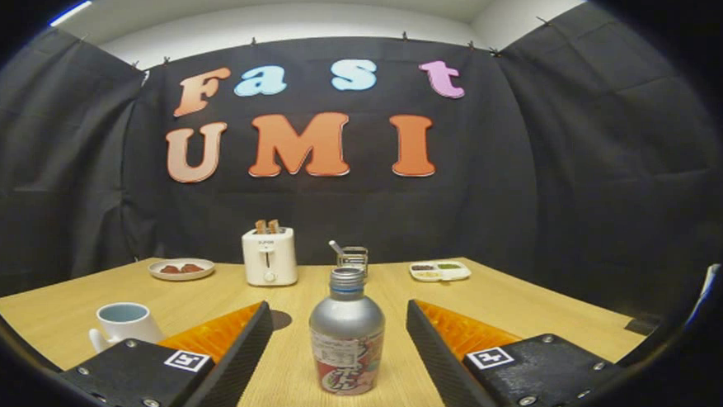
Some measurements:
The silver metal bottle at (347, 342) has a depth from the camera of 0.200 meters.
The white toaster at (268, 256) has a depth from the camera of 0.609 meters.
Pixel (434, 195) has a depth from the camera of 0.909 meters.
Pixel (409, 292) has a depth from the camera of 0.583 meters.
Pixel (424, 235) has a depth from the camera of 0.907 meters.
